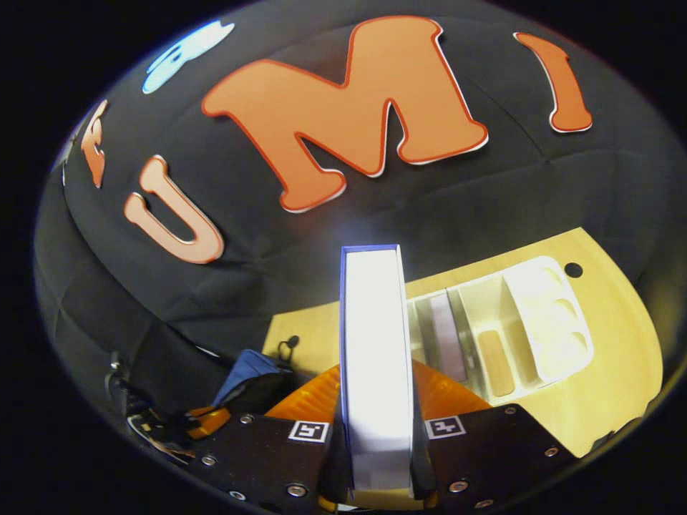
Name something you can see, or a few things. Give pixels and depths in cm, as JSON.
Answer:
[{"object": "bookshelf", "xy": [539, 321], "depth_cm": 24.7}, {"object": "book", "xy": [375, 342], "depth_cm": 9.0}]

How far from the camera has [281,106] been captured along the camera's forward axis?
24.7 centimetres

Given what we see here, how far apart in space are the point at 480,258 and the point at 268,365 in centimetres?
64.6

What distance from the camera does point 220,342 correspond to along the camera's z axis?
2.559ft

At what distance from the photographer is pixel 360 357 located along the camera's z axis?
0.088 meters

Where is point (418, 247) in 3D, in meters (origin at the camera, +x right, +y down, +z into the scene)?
(0.165, -0.027, 0.485)

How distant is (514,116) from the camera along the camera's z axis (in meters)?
0.216

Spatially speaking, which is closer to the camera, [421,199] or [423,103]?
[423,103]

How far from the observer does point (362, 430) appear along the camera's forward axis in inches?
2.75

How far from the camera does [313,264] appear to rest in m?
0.535

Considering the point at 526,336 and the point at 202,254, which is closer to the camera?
the point at 526,336

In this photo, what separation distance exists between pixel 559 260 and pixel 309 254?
0.654 meters

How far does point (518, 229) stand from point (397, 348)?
52.9 centimetres

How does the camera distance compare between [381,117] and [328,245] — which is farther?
[328,245]

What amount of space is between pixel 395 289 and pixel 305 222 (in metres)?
0.350

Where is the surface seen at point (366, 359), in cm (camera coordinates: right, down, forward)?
(0.9, 4.8, 8.7)

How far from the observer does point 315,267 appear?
54.6cm

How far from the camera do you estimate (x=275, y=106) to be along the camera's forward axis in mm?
245
